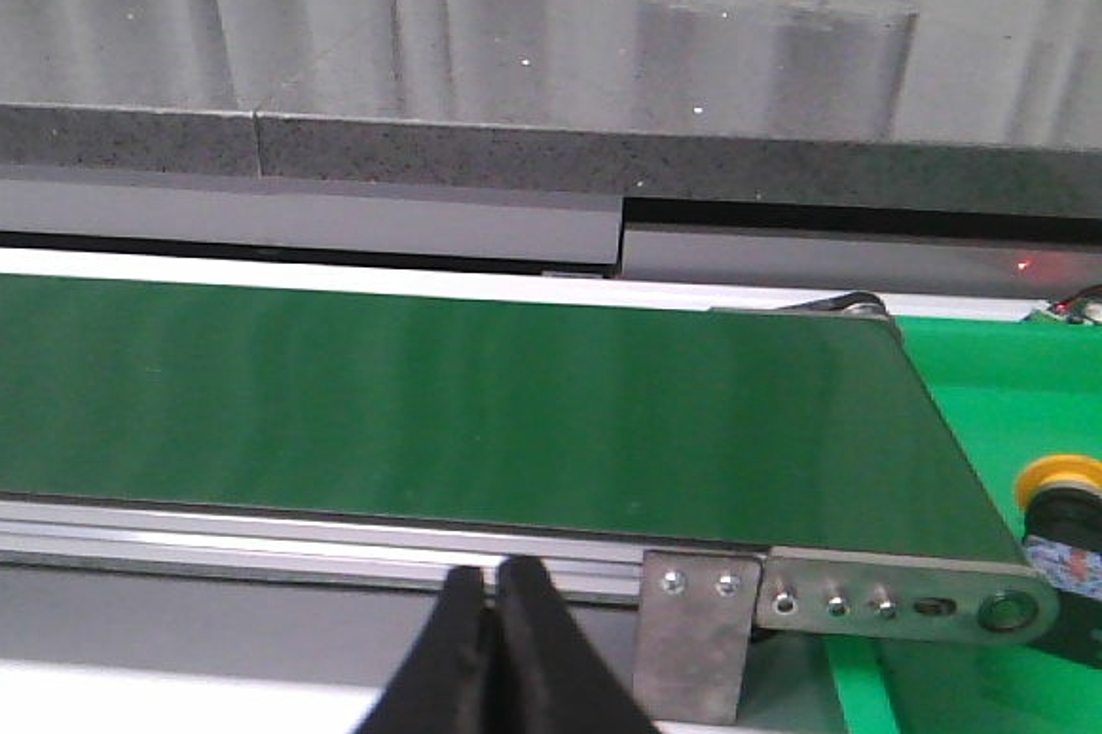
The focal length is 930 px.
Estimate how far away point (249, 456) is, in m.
0.309
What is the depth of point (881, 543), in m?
0.275
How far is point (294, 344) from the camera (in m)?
0.371
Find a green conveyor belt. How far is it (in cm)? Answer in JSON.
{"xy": [382, 401], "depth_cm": 33.8}
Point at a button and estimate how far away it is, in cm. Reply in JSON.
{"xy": [1065, 511], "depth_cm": 35.2}
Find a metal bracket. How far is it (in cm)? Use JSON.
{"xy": [702, 636], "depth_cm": 28.8}
